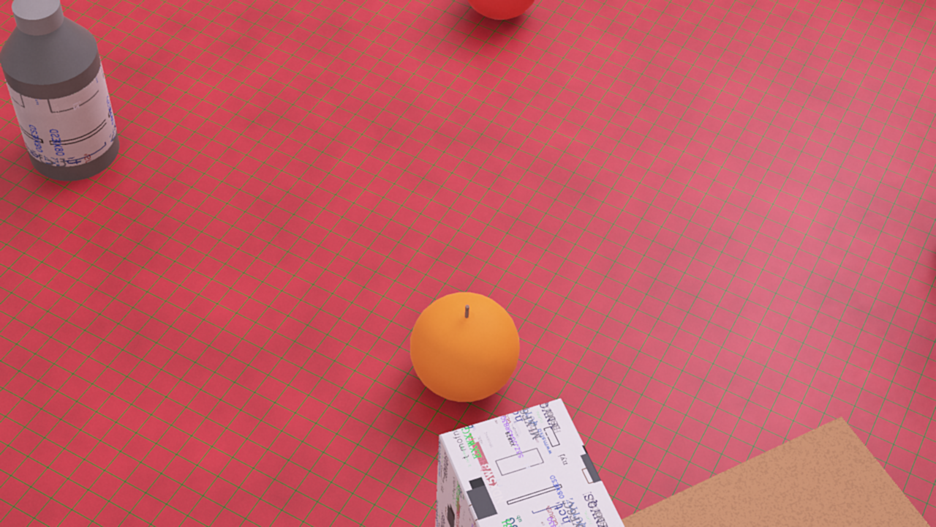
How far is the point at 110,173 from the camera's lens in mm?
948

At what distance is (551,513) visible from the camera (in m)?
0.60

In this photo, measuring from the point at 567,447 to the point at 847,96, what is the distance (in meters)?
0.52

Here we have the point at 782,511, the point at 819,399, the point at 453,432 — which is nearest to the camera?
the point at 453,432

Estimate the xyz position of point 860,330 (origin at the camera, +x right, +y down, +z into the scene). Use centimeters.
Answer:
(25.9, 4.4, 88.6)

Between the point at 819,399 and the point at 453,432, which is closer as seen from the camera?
the point at 453,432

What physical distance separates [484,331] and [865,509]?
24.1 cm

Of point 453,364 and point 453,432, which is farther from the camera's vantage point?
point 453,364

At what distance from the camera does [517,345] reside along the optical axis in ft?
2.68

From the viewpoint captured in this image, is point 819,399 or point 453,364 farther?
point 819,399

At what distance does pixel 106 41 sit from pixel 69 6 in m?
0.05

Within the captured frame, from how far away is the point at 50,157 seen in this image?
0.92 metres

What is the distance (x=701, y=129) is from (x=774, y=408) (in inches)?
9.70

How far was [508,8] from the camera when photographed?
1.04 metres

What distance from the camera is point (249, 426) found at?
821 millimetres

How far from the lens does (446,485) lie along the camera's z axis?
64.3 centimetres

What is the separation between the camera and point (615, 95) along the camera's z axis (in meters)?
1.02

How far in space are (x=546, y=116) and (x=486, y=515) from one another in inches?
18.11

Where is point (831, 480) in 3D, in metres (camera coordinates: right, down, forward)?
(0.210, 0.125, 0.775)

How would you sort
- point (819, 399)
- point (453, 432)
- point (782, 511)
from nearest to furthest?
point (453, 432), point (782, 511), point (819, 399)

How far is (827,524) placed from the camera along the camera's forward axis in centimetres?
75.7

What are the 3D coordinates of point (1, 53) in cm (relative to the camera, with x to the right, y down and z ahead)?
(-30.7, -13.8, 88.3)

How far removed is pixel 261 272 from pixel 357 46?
0.23 metres
